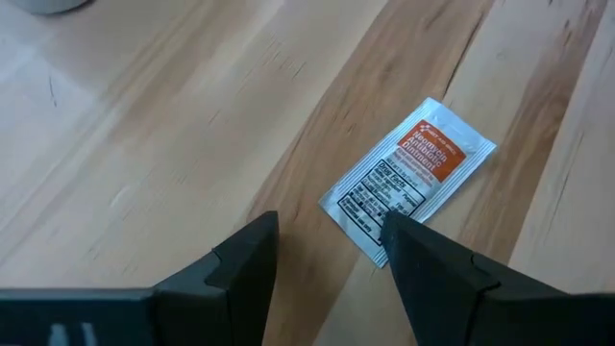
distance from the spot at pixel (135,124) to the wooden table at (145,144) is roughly one centimetre
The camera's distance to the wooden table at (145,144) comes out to twelve centimetres.
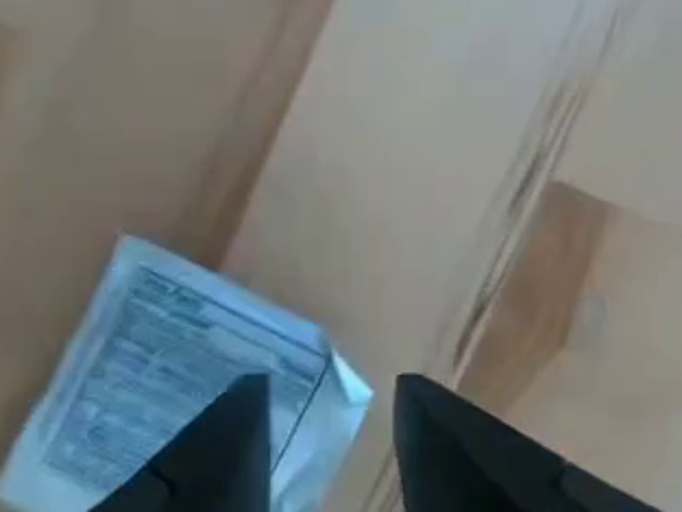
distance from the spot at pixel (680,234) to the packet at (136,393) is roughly nine centimetres
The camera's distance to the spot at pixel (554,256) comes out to twelve centimetres.
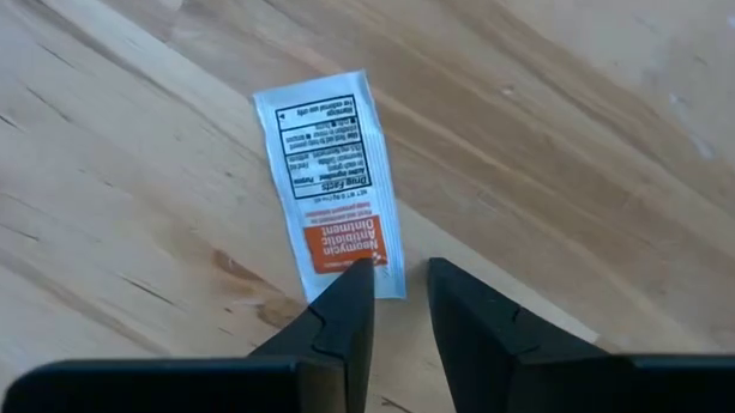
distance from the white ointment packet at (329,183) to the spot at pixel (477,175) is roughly four centimetres
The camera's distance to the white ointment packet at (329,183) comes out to ten centimetres.
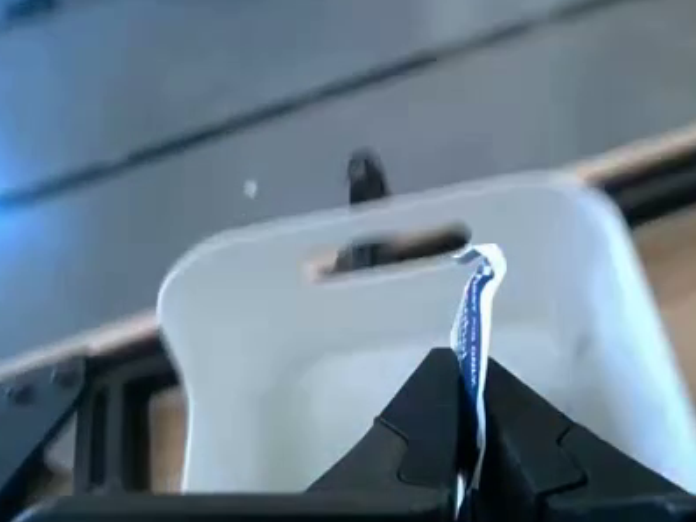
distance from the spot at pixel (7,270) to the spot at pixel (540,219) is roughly one hundred eighty-three centimetres
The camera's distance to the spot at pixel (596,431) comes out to nineteen centimetres.
